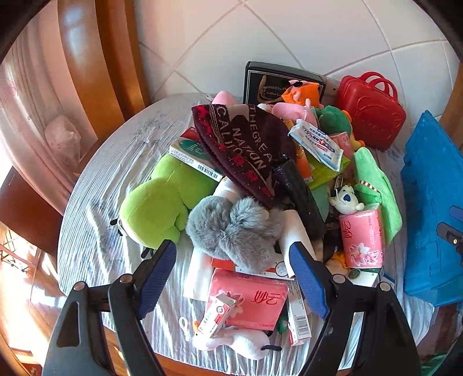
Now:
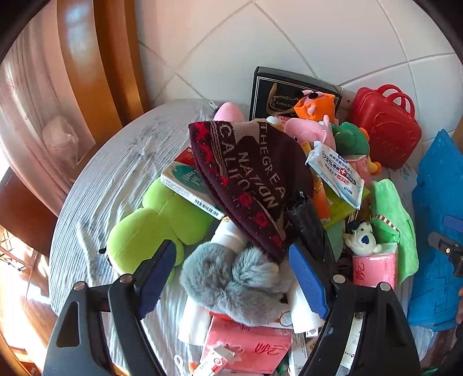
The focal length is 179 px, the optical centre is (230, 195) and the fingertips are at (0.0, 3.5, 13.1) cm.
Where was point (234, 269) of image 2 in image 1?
[231, 213]
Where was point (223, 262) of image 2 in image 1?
[222, 207]
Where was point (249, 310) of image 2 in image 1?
[246, 249]
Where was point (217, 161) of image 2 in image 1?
[215, 134]
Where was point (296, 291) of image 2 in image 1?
[287, 237]
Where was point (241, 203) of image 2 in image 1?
[235, 162]
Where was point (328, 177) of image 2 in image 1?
[308, 145]
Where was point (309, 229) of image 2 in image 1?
[293, 184]
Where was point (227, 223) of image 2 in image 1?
[225, 181]
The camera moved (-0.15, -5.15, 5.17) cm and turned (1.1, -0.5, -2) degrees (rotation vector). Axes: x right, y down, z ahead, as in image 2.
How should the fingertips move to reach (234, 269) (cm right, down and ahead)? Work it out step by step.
Match in image 1: (231, 213)
Lens distortion: too large to triangulate
Estimated depth: about 17.7 cm
Right of the camera: about 0.4 cm
Down from the camera: about 7.8 cm
Offset = (right, down, depth) - fingertips = (0.4, 7.8, 17.7) - (0.0, 3.5, 13.1) = (0.4, 4.3, 4.6) cm
Between the fingers? no
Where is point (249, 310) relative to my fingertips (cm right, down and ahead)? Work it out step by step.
Match in image 1: (246, 249)
Lens distortion: too large to triangulate
Estimated depth: about 16.3 cm
Right of the camera: about 2.0 cm
Down from the camera: about 12.5 cm
Offset = (right, down, depth) - fingertips = (2.0, 12.5, 16.3) - (0.0, 3.5, 13.1) = (2.0, 9.0, 3.2) cm
Between the fingers? no
